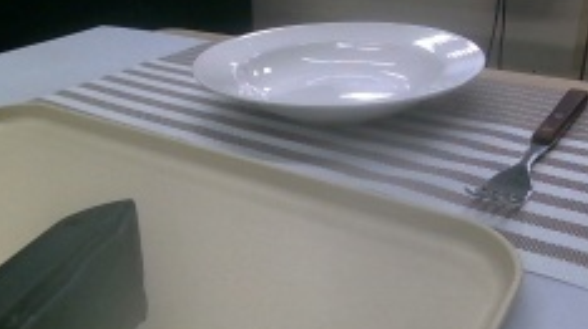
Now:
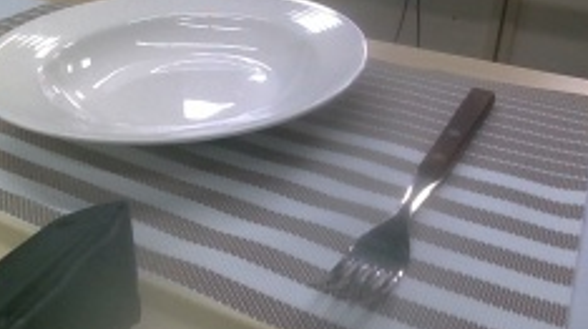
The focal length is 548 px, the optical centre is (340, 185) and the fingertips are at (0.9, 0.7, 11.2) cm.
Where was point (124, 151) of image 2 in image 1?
[299, 128]
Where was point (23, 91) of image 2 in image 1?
[230, 83]
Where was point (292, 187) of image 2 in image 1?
[431, 149]
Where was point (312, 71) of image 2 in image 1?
[437, 77]
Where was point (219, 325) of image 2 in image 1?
[402, 214]
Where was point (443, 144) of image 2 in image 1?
[550, 122]
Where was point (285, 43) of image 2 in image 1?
[415, 59]
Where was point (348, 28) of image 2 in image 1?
[468, 49]
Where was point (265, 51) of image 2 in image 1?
[399, 65]
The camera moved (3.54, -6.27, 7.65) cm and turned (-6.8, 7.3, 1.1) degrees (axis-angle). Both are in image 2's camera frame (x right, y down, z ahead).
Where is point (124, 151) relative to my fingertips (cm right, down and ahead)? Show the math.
Match in image 1: (299, 128)
Lens distortion: small
Corrected for the turn = (299, 128) rotated by (6.8, -7.3, -1.1) degrees = (224, 61)
Parallax in x = 224 - 124 = 100 px
Pixels from centre = 224 - 340 = -116 px
Depth = (focal length * move right - pixels from centre * move ahead) / parallax = (548 * 3.54 - (-116) * 7.65) / 100 = (1939.92 - (-887.4)) / 100 = 2827.32 / 100 = 28.3 cm
Right of the camera = (x - centre x) * depth / focal length = (124 - 340) * 28.3 / 548 = -11.2 cm
Down from the camera = (y - centre y) * depth / focal length = (151 - 185) * 28.3 / 548 = -1.8 cm
Offset = (right, down, depth) - fingertips = (-11.2, -1.8, 28.3) - (0.9, 0.7, 11.2) = (-12.1, -2.5, 17.1) cm
Is that point where the fingertips would close? no
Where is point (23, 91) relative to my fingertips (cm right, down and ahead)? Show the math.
Match in image 1: (230, 83)
Lens distortion: small
Corrected for the turn = (230, 83) rotated by (6.8, -7.3, -1.1) degrees = (148, 12)
Parallax in x = 148 - 23 = 125 px
Pixels from centre = 148 - 340 = -192 px
Depth = (focal length * move right - pixels from centre * move ahead) / parallax = (548 * 3.54 - (-192) * 7.65) / 125 = (1939.92 - (-1468.8)) / 125 = 3408.72 / 125 = 27.3 cm
Right of the camera = (x - centre x) * depth / focal length = (23 - 340) * 27.3 / 548 = -15.8 cm
Down from the camera = (y - centre y) * depth / focal length = (91 - 185) * 27.3 / 548 = -4.7 cm
Offset = (right, down, depth) - fingertips = (-15.8, -4.7, 27.3) - (0.9, 0.7, 11.2) = (-16.7, -5.4, 16.1) cm
Is that point where the fingertips would close? no
